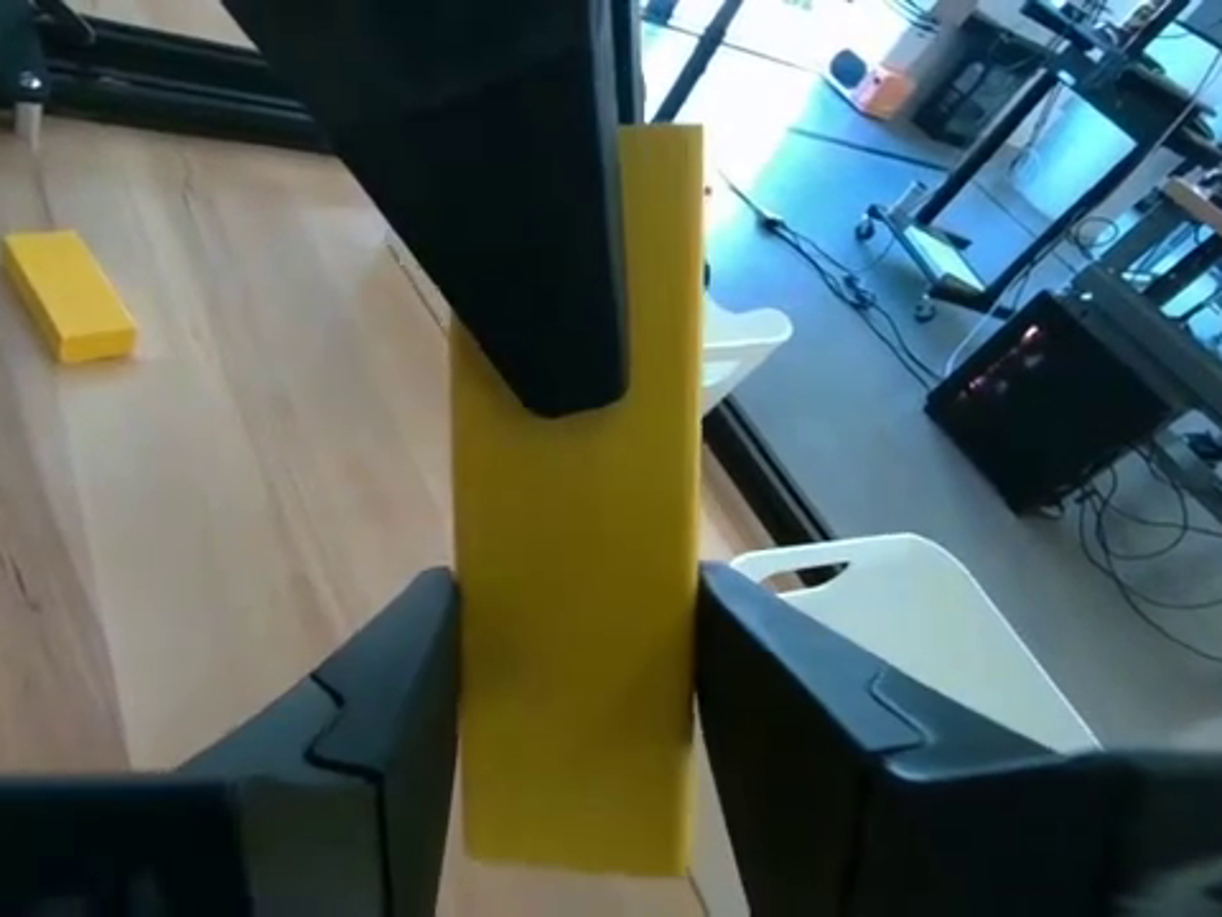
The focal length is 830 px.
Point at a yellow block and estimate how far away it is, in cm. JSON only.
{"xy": [574, 487], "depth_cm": 10.0}
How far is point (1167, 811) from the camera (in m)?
0.04
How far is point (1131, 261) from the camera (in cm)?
262.6
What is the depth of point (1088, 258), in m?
3.18
